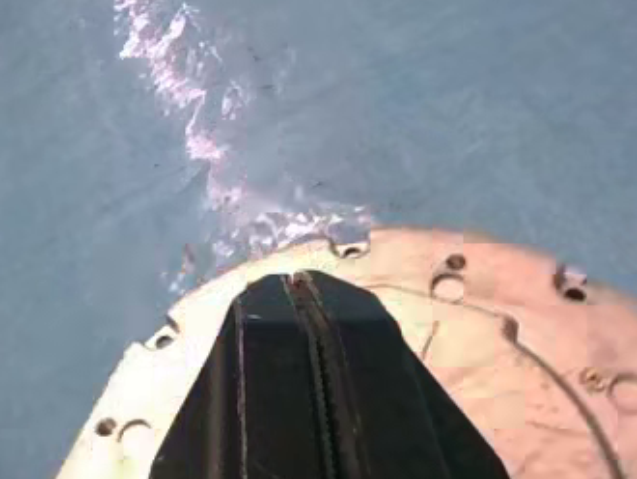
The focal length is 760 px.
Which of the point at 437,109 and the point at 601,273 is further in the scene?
the point at 437,109

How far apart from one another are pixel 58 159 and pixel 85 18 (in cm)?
9.8

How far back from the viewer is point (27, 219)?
0.249 meters

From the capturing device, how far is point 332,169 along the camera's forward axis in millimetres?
217

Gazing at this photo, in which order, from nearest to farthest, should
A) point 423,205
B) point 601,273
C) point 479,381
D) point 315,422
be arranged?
point 315,422
point 479,381
point 601,273
point 423,205

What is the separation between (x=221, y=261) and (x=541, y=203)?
8.2cm

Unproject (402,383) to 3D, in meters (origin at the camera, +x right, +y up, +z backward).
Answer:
(0.008, -0.014, -0.076)

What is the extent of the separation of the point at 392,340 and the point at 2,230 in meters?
0.202

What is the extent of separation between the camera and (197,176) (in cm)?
23.5

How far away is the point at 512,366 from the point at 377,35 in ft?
0.539

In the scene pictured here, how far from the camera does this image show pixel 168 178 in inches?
9.40

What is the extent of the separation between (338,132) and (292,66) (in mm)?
42

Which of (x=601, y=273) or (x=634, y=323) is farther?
(x=601, y=273)

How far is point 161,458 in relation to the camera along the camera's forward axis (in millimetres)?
70

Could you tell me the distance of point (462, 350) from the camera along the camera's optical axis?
10.9 cm

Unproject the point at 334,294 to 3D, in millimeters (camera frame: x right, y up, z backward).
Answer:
(2, -7, -92)

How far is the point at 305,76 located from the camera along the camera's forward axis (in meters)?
0.249

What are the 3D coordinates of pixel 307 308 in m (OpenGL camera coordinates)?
(-0.001, -0.008, -0.088)

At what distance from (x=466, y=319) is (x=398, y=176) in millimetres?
98

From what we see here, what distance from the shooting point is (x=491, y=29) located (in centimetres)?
23.0

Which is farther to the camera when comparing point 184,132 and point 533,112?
point 184,132

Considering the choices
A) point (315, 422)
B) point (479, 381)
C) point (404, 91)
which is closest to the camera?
point (315, 422)

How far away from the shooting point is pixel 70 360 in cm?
20.2
